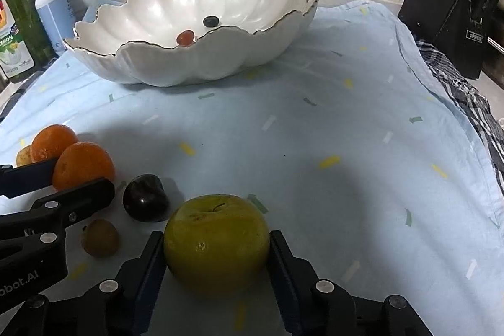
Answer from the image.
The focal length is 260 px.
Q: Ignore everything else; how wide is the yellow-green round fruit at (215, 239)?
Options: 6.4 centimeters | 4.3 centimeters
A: 4.3 centimeters
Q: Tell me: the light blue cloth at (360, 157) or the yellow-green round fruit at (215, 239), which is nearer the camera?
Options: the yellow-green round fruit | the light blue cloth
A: the yellow-green round fruit
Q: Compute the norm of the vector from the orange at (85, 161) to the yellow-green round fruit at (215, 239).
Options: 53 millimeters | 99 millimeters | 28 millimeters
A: 99 millimeters
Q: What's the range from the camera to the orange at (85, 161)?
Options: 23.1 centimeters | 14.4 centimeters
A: 14.4 centimeters
